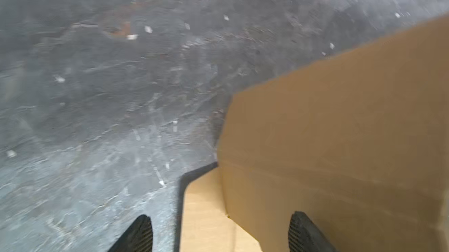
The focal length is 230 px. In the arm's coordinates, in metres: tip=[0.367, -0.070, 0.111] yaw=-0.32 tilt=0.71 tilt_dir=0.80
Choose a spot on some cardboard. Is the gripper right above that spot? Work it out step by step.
Cardboard: pixel (419, 130)
Spot straight below the gripper: (179, 186)
Error right in the image ≈ 0.041 m
Error up in the image ≈ 0.037 m
Image right, in the arm's axes = (cos(yaw), sin(yaw)) = (cos(-0.32), sin(-0.32)) = (0.949, -0.315)
Image up, in the arm's axes = (-sin(yaw), cos(yaw)) = (0.315, 0.949)
Move = error right · image right + error up · image up = 0.041 · (0.949, -0.315) + 0.037 · (0.315, 0.949) = (0.051, 0.022) m
Target = tip + move = (0.367, -0.070) + (0.051, 0.022) = (0.418, -0.048) m
Distance to move = √(0.051² + 0.022²) = 0.056 m
Lined up (within 0.02 m)? 0.056 ≥ 0.02, so no
